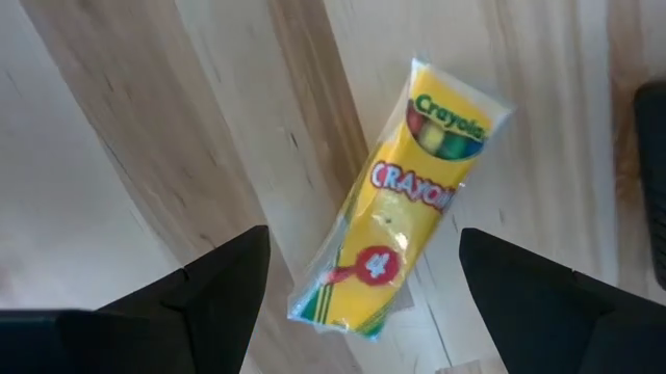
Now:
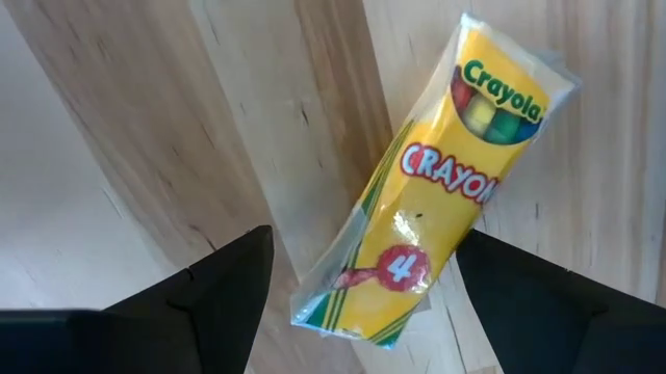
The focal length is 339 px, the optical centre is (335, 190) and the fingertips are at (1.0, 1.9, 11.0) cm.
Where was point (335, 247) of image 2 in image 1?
[324, 251]
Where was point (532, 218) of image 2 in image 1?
[498, 222]
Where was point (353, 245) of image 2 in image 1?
[336, 248]
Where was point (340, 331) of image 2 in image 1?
[330, 324]
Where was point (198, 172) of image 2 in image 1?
[206, 192]
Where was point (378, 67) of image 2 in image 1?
[353, 98]
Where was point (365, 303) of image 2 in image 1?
[349, 298]
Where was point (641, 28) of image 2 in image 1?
[572, 58]
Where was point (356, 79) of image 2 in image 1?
[335, 108]
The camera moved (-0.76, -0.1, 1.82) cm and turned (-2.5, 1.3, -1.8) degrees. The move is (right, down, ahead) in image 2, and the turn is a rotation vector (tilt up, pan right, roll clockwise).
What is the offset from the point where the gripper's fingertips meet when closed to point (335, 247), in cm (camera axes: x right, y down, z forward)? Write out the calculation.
Match in image 1: (324, 251)
Lens distortion: small
With the camera's turn undone = (324, 251) rotated by (2.5, -1.3, 1.8) degrees = (315, 235)
Parallax in x = 315 − 335 = -20 px
Pixels from centre = 315 − 335 = -20 px
Depth = (focal length × move right − pixels from centre × move ahead) / parallax = (339 × (-0.76) − (-20) × 1.82) / (-20) = (-257.64 − (-36.4)) / (-20) = -221.24 / (-20) = 11.1 cm
Right of the camera = (x − centre x) × depth / focal length = (335 − 335) × 11.1 / 339 = 0.0 cm
Down from the camera = (y − centre y) × depth / focal length = (247 − 190) × 11.1 / 339 = 1.9 cm
Offset = (right, down, depth) − fingertips = (0.0, 1.9, 11.1) − (1.0, 1.9, 11.0) = (-1.0, 0.0, 0.1) cm
Between the fingers? yes
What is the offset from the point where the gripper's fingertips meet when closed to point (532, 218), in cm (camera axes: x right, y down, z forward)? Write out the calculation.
Match in image 1: (498, 222)
Lens distortion: small
With the camera's turn undone = (498, 222) rotated by (2.5, -1.3, 1.8) degrees = (487, 212)
Parallax in x = 487 − 532 = -45 px
Pixels from centre = 487 − 335 = 152 px
Depth = (focal length × move right − pixels from centre × move ahead) / parallax = (339 × (-0.76) − 152 × 1.82) / (-45) = (-257.64 − 276.64) / (-45) = -534.28 / (-45) = 11.9 cm
Right of the camera = (x − centre x) × depth / focal length = (532 − 335) × 11.9 / 339 = 6.9 cm
Down from the camera = (y − centre y) × depth / focal length = (218 − 190) × 11.9 / 339 = 1.0 cm
Offset = (right, down, depth) − fingertips = (6.9, 1.0, 11.9) − (1.0, 1.9, 11.0) = (5.9, -0.9, 0.9) cm
Between the fingers? no
